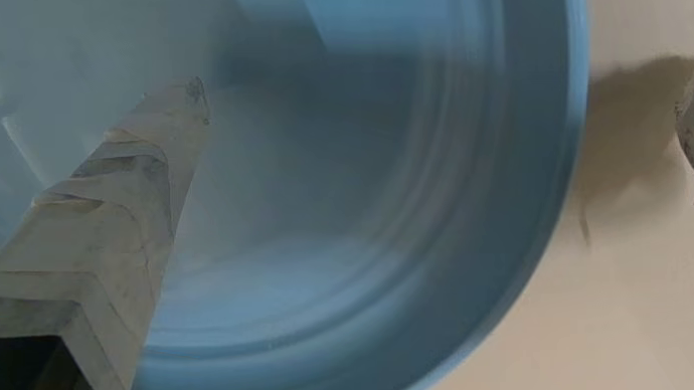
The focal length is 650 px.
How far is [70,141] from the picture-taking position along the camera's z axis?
0.19 metres

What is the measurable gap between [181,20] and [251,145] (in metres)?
0.04

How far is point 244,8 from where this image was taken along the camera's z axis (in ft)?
0.53

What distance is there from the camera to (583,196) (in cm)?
16.6

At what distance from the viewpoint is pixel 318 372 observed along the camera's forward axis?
17.6cm

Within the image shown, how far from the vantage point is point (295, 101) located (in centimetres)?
16.9

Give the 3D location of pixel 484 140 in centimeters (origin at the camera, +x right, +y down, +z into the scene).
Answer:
(3.2, -1.3, 14.9)

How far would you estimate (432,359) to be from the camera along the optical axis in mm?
157

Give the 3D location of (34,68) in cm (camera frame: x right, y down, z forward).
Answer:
(-8.8, -3.6, 18.7)

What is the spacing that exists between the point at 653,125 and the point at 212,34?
115 mm

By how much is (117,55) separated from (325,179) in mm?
67

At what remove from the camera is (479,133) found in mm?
150

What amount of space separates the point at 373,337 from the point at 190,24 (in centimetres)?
9.5

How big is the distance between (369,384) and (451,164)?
5.9 centimetres

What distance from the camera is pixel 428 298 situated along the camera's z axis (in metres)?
0.16

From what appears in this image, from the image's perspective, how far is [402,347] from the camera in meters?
0.17

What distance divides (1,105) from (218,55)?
0.07 m

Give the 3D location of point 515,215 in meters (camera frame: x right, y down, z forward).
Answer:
(0.038, 0.004, 0.142)
